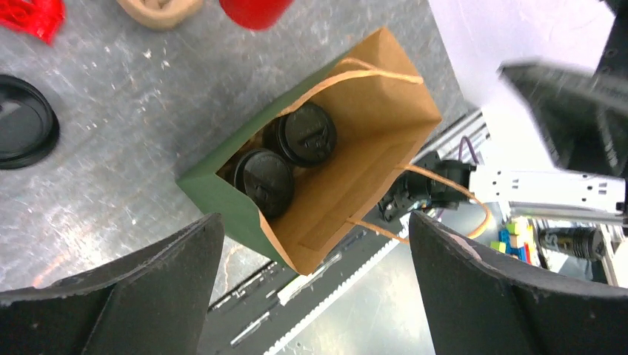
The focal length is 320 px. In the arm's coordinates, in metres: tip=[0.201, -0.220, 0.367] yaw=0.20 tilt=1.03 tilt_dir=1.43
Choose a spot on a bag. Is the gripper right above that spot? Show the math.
Bag: at (367, 88)
Where the gripper would land: (246, 210)
Gap right in the picture ≈ 0.149 m
Gap up in the picture ≈ 0.131 m
Picture right, in the arm's axes = (cos(yaw), sin(yaw)) = (cos(0.20), sin(0.20)) = (0.980, 0.199)
Picture up, in the arm's axes = (-sin(yaw), cos(yaw)) = (-0.199, 0.980)
Move = gap right × picture right + gap up × picture up = 0.149 × (0.980, 0.199) + 0.131 × (-0.199, 0.980) = (0.120, 0.158) m
Target = tip + move = (0.201, -0.220) + (0.120, 0.158) = (0.321, -0.062) m
Distance to move = √(0.120² + 0.158²) = 0.198 m
Lined up (within 0.02 m)? 0.198 ≥ 0.02, so no
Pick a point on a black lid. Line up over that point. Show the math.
Black lid: at (29, 122)
Where the gripper would land: (246, 210)
Gap right in the picture ≈ -0.175 m
Gap up in the picture ≈ 0.091 m
Picture right, in the arm's axes = (cos(yaw), sin(yaw)) = (cos(0.20), sin(0.20)) = (0.980, 0.199)
Picture up, in the arm's axes = (-sin(yaw), cos(yaw)) = (-0.199, 0.980)
Move = gap right × picture right + gap up × picture up = -0.175 × (0.980, 0.199) + 0.091 × (-0.199, 0.980) = (-0.190, 0.054) m
Target = tip + move = (0.201, -0.220) + (-0.190, 0.054) = (0.011, -0.166) m
Distance to move = √((-0.190)² + 0.054²) = 0.198 m
Lined up before the move (within 0.02 m)? 0.198 ≥ 0.02, so no
